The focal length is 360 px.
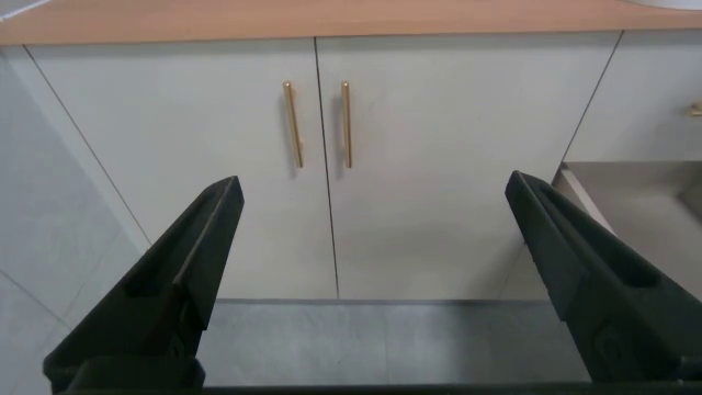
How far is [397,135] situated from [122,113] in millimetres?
434

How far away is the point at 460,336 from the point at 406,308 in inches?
6.24

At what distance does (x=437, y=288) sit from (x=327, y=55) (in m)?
0.64

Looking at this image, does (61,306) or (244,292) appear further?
(244,292)

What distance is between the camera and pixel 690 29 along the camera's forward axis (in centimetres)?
45.7

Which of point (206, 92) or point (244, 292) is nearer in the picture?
point (206, 92)

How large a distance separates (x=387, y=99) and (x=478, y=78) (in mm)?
133

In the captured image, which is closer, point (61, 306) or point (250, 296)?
point (61, 306)

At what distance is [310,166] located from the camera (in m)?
0.62

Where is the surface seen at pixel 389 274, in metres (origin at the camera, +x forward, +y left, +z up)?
(0.850, -0.096, -0.177)

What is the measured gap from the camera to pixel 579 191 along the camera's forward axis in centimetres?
60.5

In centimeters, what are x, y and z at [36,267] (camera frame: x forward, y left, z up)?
(54.0, 48.7, -10.3)

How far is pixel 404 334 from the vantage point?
3.117 feet

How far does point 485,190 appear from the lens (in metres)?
0.66

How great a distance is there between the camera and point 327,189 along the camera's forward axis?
0.66 meters

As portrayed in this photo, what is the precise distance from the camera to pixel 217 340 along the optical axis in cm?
94.0

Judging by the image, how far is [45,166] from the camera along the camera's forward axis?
1.796ft

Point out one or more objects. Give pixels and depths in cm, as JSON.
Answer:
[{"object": "cabinet doors", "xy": [439, 164], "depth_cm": 61.6}]
